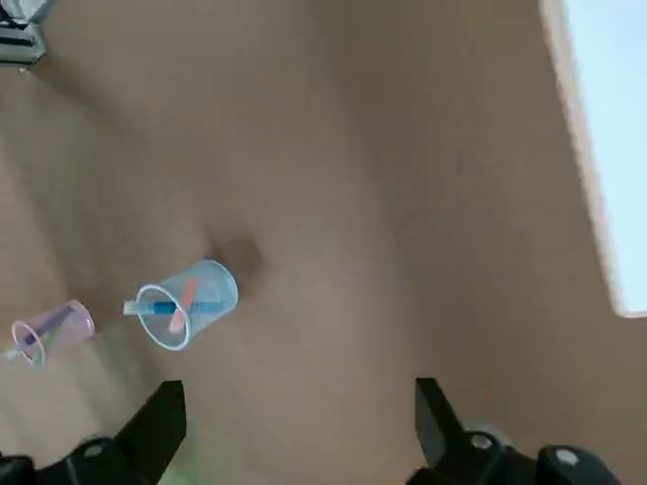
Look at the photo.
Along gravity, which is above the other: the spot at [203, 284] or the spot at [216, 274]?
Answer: The spot at [203, 284]
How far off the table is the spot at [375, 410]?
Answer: 0.0 centimeters
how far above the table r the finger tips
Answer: 26.7 centimeters
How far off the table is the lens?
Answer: 37.5 centimeters
